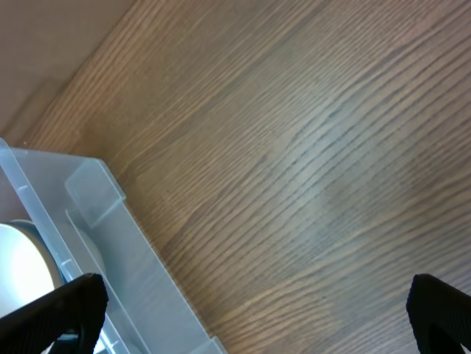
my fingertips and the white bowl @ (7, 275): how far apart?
around 0.425 m
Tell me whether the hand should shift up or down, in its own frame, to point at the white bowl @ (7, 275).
down
